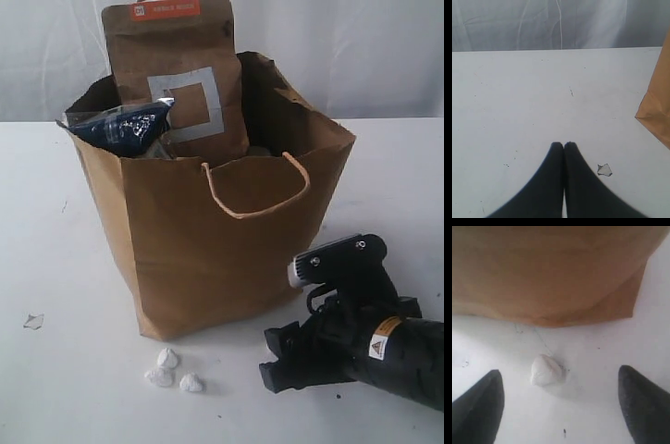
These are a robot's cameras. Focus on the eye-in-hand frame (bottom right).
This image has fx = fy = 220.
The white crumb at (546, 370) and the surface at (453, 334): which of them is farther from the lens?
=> the surface at (453, 334)
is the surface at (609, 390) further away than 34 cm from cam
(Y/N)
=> N
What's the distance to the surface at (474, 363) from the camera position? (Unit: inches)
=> 7 in
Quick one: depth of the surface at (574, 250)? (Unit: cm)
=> 10 cm
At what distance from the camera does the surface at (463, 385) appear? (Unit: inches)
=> 7 in
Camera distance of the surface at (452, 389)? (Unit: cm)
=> 17 cm
